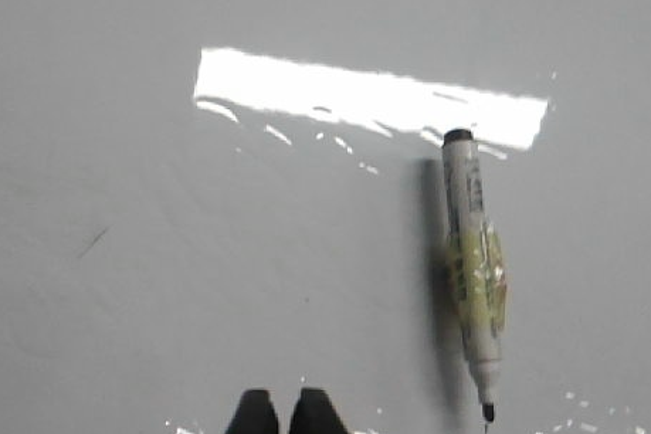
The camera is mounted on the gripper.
Query: Tell me if the white marker located at [474, 248] would slide into a 0.04 m opening without touching the sides.
Result: yep
Query: Guess the length of the white marker located at [474, 248]. Measure in m.
Result: 0.126
